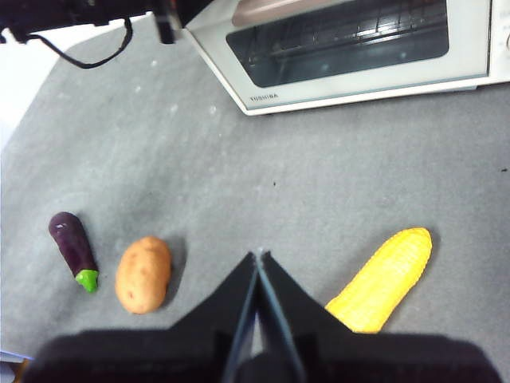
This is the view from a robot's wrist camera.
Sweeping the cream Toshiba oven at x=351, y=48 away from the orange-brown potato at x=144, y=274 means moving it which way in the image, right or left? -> right
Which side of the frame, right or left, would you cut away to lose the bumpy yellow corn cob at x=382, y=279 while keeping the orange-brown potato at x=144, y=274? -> right
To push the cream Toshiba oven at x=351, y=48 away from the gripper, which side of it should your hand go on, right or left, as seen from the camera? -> left
